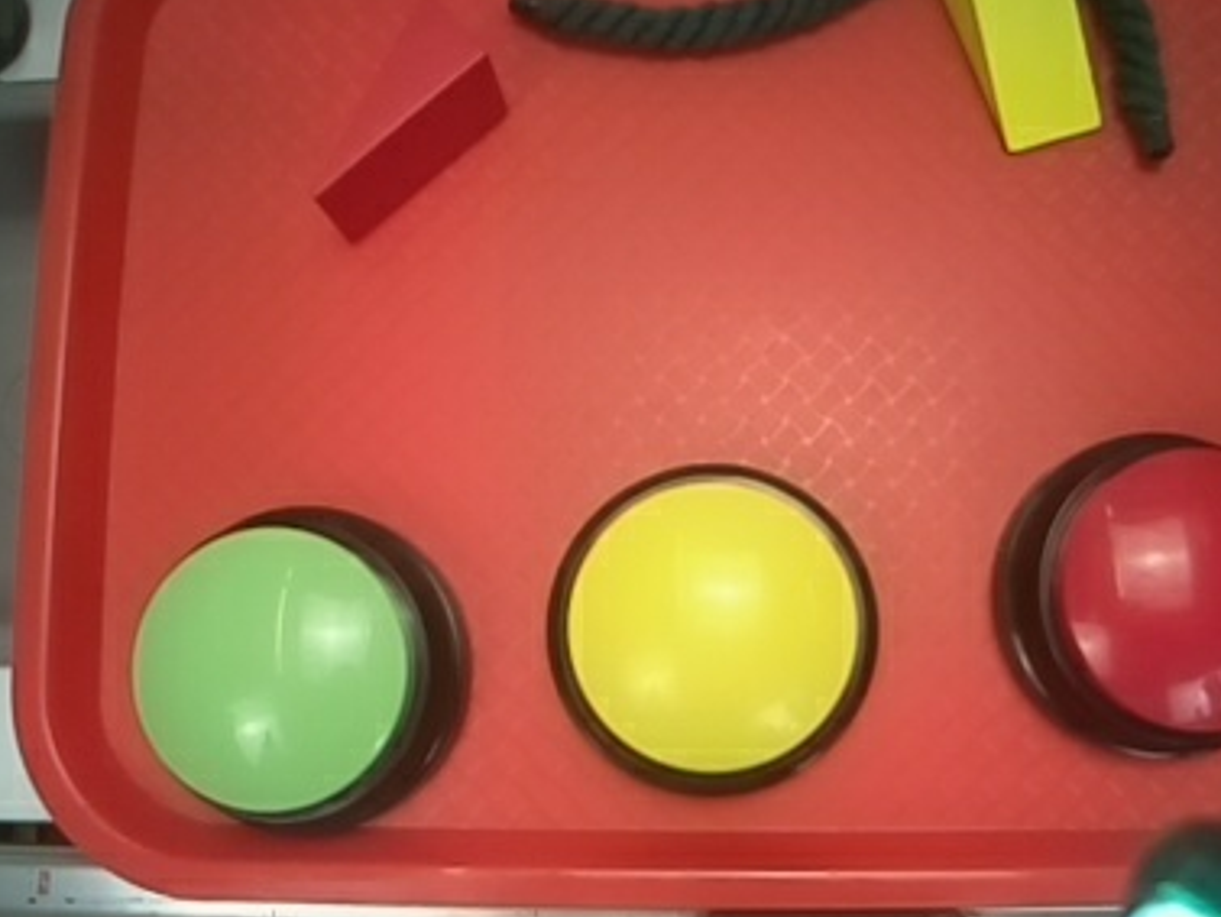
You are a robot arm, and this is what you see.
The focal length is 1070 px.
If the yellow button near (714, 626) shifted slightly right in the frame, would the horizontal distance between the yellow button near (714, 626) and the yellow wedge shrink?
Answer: Yes
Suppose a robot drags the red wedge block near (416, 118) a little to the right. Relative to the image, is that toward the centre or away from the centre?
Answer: Toward the centre
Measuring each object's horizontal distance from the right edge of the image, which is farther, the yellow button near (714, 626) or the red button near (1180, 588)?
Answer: The yellow button
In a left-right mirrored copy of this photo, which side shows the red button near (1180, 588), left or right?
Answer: Left
